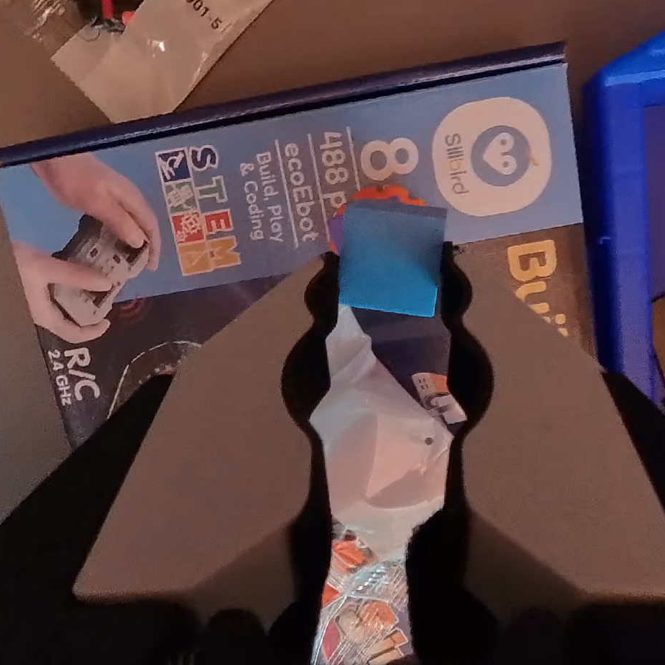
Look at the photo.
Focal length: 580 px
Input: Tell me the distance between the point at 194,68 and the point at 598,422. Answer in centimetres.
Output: 25.3 centimeters.
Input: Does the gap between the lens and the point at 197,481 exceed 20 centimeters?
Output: No.
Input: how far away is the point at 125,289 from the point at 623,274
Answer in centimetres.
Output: 19.8 centimeters.
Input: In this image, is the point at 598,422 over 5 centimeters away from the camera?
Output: Yes.
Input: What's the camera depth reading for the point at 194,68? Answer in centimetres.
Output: 27.1 centimeters.
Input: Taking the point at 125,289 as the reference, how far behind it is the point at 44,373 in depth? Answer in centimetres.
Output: 7.7 centimeters.
